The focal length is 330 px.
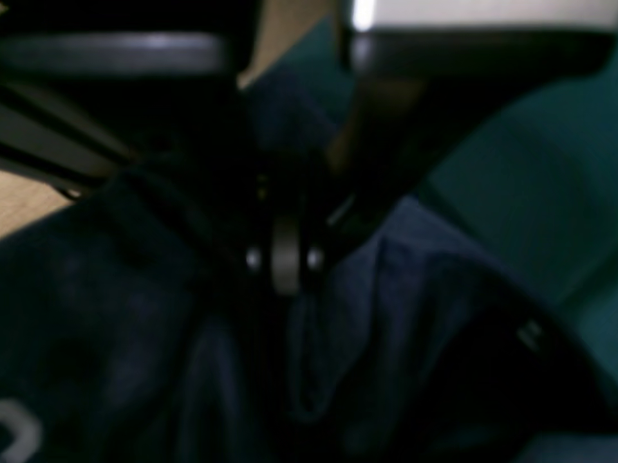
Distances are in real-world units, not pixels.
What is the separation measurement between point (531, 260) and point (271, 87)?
0.151 meters

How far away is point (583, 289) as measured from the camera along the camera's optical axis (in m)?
0.176

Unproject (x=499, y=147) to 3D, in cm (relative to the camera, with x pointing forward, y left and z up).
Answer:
(17.7, -9.5, 4.2)

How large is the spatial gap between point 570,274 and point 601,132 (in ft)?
0.243

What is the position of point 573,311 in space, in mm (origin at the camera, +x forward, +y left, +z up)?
(175, -127, -39)

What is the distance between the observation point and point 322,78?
0.167m

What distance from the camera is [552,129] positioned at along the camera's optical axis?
0.590 ft

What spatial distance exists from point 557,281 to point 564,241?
0.067 feet

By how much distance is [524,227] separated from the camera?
0.175 m

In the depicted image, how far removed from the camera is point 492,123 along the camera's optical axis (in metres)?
0.178

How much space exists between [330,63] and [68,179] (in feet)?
0.756

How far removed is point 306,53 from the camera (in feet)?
0.548

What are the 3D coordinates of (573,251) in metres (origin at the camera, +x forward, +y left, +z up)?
(0.177, -0.129, -0.010)

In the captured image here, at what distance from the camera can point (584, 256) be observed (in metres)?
0.177

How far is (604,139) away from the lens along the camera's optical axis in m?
0.182

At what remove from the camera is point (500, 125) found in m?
0.178

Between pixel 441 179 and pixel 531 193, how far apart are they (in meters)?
0.044

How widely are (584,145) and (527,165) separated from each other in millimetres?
31
